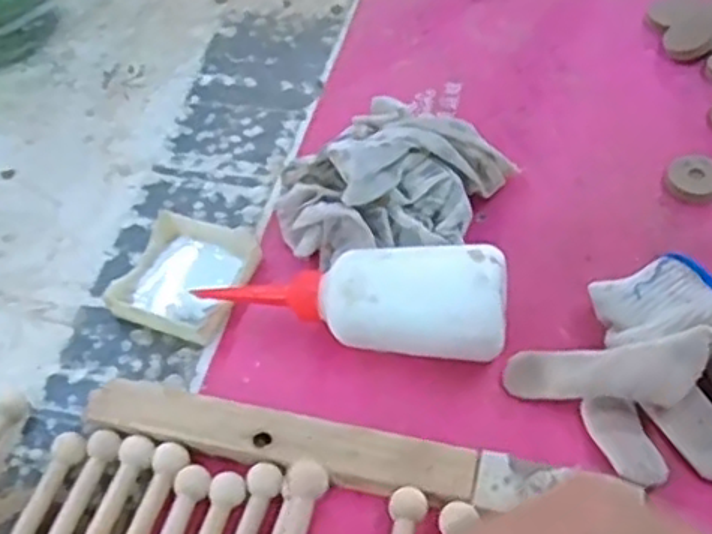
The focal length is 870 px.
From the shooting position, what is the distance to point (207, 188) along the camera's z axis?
59.9 cm

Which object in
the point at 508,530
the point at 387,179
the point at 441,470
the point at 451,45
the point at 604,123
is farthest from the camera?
the point at 451,45

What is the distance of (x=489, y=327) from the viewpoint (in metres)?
0.461

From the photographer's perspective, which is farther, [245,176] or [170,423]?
[245,176]

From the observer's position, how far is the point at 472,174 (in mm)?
545

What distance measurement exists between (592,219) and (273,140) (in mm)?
229

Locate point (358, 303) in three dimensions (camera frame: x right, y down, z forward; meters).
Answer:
(0.002, 0.020, 0.467)

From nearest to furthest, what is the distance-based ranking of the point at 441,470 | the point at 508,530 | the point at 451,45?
the point at 508,530
the point at 441,470
the point at 451,45

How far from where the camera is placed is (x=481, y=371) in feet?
1.582

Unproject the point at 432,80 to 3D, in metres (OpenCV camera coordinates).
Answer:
(0.057, -0.139, 0.650)

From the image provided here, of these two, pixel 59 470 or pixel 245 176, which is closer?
pixel 59 470

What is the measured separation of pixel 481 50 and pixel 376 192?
0.667 feet

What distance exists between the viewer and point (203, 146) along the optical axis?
0.625 m

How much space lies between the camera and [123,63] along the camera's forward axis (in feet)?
2.249

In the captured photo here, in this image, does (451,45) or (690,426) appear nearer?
(690,426)

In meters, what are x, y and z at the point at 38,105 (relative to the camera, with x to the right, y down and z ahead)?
(-0.239, -0.122, 0.666)

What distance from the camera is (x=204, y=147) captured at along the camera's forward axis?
0.625 m

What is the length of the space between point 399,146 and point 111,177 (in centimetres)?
21.3

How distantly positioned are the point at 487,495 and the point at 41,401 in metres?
0.261

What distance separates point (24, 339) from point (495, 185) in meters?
0.306

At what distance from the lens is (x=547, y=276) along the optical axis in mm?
530

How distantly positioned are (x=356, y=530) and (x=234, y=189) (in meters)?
0.257

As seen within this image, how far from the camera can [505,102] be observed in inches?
24.35
